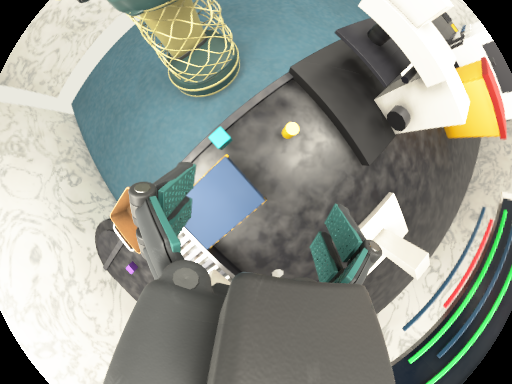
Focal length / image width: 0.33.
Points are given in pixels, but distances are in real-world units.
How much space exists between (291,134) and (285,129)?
0.016m

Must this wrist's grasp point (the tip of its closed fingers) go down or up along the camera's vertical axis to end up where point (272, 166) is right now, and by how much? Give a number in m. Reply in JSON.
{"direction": "up", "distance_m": 0.073}

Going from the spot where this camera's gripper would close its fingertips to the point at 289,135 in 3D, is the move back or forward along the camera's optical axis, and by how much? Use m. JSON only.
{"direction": "forward", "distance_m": 0.193}

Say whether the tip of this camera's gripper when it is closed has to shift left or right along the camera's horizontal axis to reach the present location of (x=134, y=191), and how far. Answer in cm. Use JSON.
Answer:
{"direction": "left", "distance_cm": 6.4}

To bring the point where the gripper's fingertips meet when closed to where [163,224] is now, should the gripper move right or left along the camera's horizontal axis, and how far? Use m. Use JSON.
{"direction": "left", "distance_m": 0.041}

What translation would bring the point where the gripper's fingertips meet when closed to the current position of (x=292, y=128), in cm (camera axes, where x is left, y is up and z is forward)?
(-6.9, 14.2, 18.2)

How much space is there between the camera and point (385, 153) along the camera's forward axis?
1.224 feet

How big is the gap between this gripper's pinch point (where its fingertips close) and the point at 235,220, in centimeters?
21.8

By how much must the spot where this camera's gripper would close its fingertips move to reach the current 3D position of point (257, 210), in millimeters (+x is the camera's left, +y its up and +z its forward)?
(0, -27, 257)

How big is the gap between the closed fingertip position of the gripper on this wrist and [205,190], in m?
0.226

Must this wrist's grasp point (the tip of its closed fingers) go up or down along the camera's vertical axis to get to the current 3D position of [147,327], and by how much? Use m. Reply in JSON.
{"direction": "down", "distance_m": 0.016}

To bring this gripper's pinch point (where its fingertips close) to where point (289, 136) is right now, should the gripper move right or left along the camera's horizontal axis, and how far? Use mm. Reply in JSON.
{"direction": "right", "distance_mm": 66}

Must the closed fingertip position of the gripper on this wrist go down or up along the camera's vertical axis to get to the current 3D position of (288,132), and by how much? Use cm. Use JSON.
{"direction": "up", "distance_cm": 13.3}

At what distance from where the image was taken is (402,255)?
0.879 feet

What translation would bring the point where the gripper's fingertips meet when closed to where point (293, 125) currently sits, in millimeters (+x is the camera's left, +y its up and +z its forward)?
(-71, 148, 181)

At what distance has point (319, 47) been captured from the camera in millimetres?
1073

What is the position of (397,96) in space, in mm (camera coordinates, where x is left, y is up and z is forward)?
(-313, 211, 240)

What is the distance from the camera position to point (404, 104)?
0.779ft

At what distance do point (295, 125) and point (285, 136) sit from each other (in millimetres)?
41
